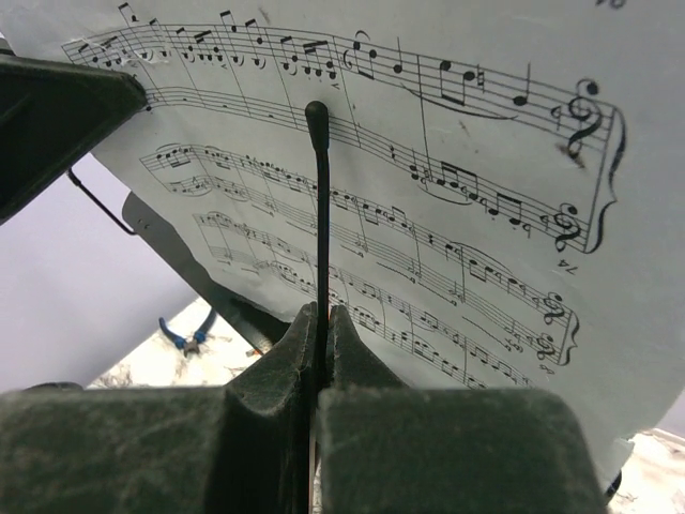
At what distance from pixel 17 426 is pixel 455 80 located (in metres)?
0.106

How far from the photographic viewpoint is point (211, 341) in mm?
829

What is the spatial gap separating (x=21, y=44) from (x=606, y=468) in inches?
10.00

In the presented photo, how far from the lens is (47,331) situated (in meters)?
0.726

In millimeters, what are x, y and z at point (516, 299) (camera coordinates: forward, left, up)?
(136, -56, -13)

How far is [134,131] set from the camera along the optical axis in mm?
169

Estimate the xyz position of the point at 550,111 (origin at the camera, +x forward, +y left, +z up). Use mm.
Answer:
(94, -46, 33)

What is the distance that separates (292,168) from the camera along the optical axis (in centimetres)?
15.3

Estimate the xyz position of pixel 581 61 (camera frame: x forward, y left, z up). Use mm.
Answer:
(84, -48, 40)

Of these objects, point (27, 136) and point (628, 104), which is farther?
point (27, 136)

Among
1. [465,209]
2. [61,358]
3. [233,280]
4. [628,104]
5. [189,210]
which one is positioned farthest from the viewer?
[61,358]

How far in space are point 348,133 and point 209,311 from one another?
829mm

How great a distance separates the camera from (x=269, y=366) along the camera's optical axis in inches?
3.54

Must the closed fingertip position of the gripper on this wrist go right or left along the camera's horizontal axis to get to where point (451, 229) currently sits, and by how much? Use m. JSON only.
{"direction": "right", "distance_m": 0.040}

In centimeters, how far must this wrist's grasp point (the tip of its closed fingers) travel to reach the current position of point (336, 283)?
4.2

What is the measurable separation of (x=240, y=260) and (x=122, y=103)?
92 millimetres

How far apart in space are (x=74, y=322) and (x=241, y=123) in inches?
30.97

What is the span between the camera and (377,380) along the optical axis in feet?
0.267

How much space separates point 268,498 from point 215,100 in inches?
4.96

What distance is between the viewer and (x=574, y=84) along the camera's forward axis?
0.088 metres

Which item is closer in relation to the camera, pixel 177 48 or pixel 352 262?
pixel 177 48

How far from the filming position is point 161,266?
888 mm

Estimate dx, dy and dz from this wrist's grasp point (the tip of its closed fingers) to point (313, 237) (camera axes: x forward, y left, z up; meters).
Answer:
(0.028, 0.008, 0.029)

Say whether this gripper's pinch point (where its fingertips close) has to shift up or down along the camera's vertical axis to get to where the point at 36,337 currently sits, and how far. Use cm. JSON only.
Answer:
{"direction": "down", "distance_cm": 11.4}

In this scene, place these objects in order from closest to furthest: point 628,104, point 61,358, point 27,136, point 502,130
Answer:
point 628,104
point 502,130
point 27,136
point 61,358

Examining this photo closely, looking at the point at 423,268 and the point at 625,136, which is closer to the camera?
the point at 625,136

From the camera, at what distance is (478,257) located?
0.136 m
